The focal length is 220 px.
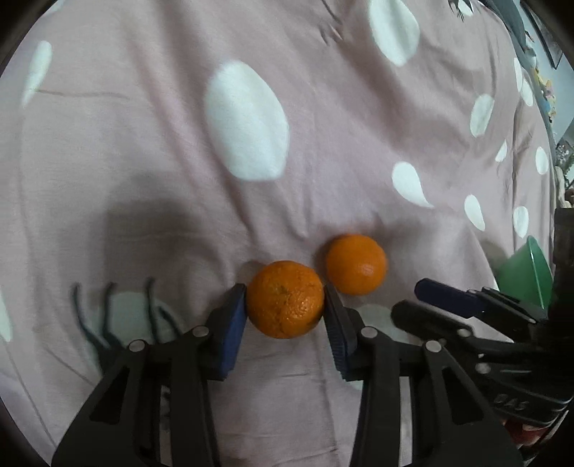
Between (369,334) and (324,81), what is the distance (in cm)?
17.4

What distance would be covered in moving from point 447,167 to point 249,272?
294 millimetres

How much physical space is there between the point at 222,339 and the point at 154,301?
5.2 centimetres

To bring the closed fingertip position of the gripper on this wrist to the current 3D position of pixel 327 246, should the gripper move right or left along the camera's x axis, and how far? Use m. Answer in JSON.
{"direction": "right", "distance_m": 0.029}

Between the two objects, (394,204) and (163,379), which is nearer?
(163,379)

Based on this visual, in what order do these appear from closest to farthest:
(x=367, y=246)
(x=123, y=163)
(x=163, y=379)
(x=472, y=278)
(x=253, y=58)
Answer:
(x=163, y=379)
(x=123, y=163)
(x=253, y=58)
(x=367, y=246)
(x=472, y=278)

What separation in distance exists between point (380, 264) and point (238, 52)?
0.167 m

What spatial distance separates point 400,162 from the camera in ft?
0.706

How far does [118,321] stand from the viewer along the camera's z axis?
8.2cm

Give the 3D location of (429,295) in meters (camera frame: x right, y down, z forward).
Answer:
(0.110, 0.047, 0.139)

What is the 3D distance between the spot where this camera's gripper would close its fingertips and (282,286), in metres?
0.030

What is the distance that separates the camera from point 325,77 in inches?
5.53

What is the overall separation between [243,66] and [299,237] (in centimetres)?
11.7

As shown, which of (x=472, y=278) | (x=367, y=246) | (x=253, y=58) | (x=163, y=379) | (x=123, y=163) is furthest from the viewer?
(x=472, y=278)

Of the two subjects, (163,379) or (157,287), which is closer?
(163,379)

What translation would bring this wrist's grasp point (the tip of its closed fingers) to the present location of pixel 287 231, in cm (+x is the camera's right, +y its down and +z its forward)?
(0.0, -3.7, 1.5)

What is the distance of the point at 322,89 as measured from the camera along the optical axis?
14.6 centimetres

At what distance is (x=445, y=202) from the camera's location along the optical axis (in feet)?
0.843

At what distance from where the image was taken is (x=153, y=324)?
0.313 ft

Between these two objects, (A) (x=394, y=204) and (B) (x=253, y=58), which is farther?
(A) (x=394, y=204)

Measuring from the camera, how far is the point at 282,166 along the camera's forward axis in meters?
0.132

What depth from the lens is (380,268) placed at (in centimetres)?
14.3

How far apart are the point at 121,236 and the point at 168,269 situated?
31mm

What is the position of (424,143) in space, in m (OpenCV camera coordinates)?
(0.158, -0.106, 0.202)

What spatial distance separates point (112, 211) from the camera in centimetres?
8.2

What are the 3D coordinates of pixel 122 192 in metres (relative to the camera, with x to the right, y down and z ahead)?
(-0.080, -0.021, 0.083)

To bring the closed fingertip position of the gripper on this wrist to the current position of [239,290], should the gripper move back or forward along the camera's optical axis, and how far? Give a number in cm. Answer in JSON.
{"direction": "back", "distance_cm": 2.0}
